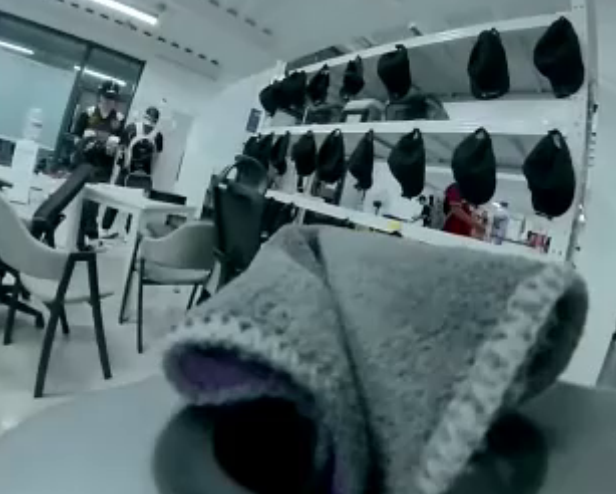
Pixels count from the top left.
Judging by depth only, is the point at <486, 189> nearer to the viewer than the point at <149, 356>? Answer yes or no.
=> Yes.
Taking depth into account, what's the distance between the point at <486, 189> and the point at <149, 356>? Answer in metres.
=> 1.83
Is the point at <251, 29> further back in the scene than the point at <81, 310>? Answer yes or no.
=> Yes.
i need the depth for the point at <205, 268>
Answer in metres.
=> 1.64
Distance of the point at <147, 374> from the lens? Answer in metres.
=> 1.46
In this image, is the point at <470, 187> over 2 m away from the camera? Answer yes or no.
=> No.
